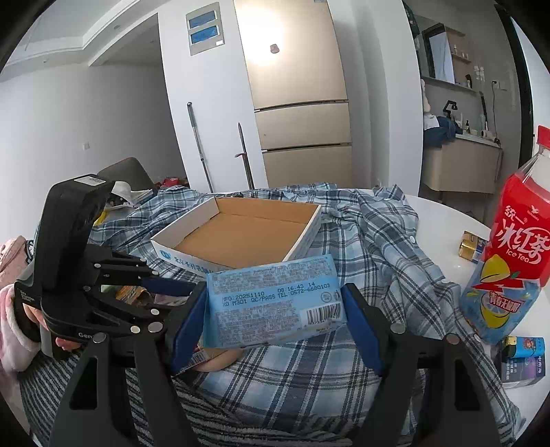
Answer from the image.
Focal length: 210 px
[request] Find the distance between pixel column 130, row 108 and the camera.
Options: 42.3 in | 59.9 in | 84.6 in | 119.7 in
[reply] 84.6 in
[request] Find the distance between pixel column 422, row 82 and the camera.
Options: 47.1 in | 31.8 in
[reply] 31.8 in
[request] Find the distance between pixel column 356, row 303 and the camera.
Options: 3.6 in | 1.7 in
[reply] 3.6 in
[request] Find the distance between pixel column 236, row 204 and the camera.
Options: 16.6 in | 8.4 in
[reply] 16.6 in
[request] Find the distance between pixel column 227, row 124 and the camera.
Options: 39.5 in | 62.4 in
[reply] 62.4 in
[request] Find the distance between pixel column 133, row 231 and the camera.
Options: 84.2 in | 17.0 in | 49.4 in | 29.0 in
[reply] 17.0 in
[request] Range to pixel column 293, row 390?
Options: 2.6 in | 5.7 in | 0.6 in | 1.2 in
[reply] 5.7 in
